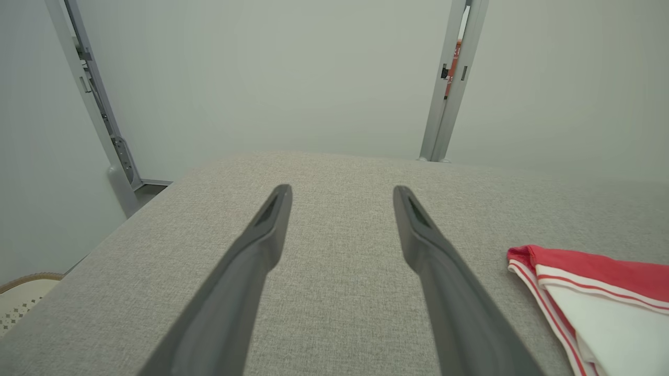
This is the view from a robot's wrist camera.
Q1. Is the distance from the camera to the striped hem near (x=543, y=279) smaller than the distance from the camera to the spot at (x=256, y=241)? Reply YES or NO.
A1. NO.

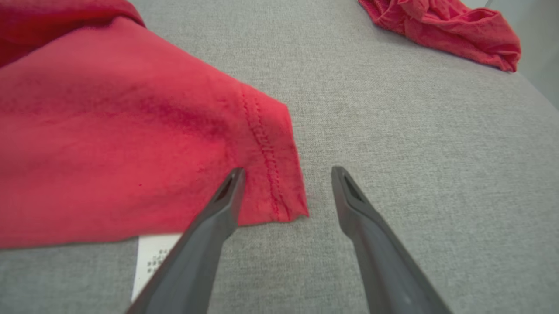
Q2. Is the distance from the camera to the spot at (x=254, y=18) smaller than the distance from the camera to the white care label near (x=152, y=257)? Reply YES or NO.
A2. NO.

